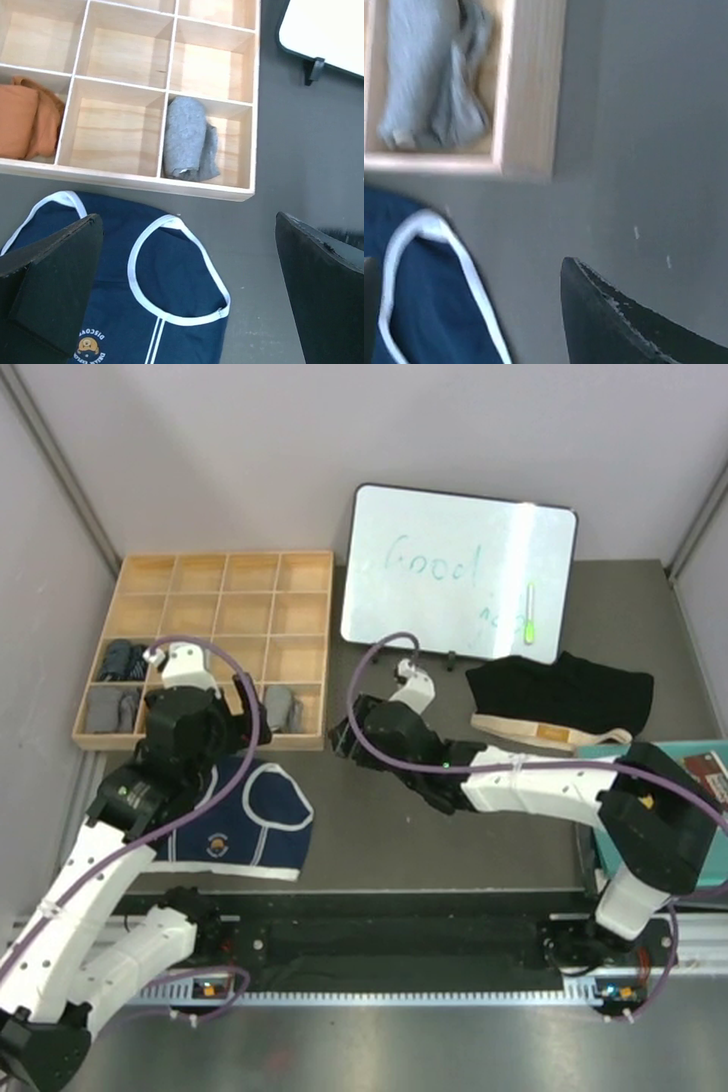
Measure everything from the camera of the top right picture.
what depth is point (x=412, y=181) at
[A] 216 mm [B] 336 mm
B
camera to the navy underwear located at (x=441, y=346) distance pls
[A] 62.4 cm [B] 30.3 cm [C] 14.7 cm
B
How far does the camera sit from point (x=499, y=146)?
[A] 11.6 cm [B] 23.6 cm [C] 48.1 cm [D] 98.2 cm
B
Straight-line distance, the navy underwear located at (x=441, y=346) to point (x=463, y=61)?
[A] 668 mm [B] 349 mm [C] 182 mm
C
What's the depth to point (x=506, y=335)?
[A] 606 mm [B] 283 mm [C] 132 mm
B
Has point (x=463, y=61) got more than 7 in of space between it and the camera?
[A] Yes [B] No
A
